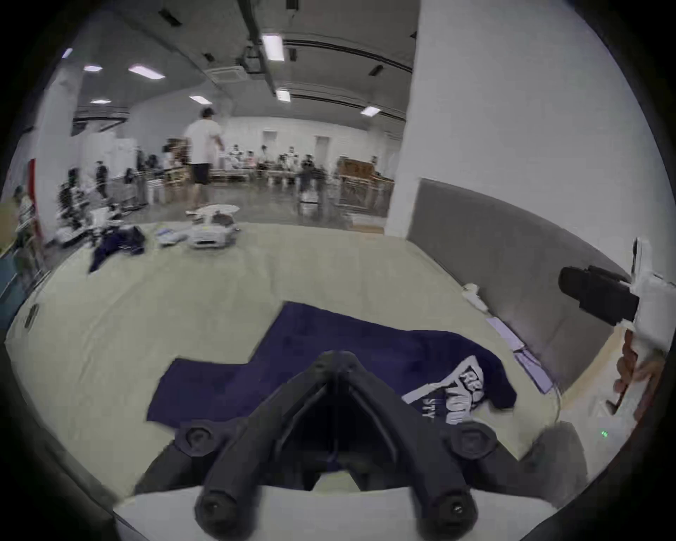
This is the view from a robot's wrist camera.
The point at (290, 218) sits 290 centimeters from the camera.
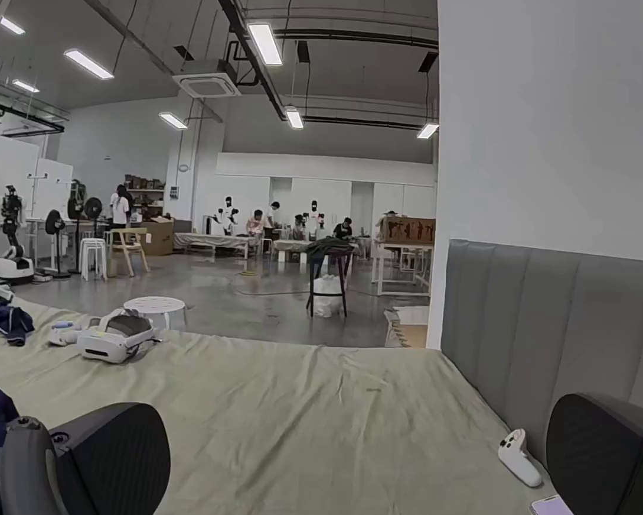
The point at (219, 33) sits 590 centimeters from the camera.
